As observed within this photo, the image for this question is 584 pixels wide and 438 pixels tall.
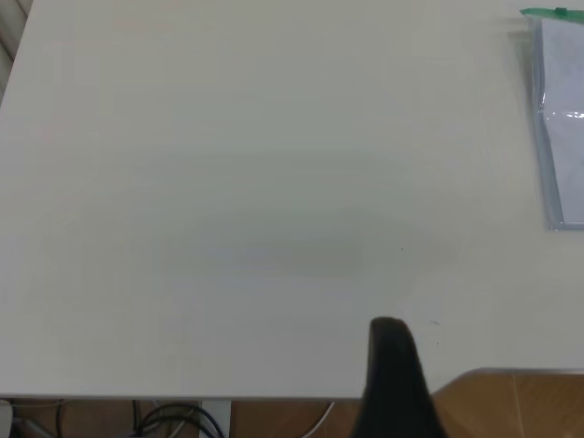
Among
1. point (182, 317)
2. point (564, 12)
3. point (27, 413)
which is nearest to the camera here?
point (182, 317)

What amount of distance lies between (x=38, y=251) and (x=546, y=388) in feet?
3.638

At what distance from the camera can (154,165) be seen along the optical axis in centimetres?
54.8

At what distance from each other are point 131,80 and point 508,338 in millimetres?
436

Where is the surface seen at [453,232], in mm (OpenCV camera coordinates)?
(143, 12, 506)

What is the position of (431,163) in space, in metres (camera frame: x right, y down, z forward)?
(0.131, -0.052, 0.539)

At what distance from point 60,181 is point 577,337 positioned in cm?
47.1

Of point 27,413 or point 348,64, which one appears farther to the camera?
point 27,413

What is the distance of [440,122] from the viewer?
560 mm

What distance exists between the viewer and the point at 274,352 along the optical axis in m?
0.462

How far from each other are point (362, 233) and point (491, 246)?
0.369 ft

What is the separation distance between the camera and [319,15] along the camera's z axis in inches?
24.73

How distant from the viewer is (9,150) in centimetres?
56.1

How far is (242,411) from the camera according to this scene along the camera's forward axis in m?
1.182

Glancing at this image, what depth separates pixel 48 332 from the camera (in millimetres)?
477

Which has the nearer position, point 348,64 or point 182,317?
point 182,317

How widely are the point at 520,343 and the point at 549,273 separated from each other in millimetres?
70

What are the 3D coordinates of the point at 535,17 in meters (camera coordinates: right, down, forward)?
(0.244, -0.202, 0.578)

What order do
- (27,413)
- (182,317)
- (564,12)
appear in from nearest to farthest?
(182,317)
(564,12)
(27,413)

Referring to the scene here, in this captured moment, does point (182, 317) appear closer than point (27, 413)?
Yes

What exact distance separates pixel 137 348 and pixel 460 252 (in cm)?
28.3

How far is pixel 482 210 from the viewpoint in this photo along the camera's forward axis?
0.515m

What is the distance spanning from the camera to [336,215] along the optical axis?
0.518 m
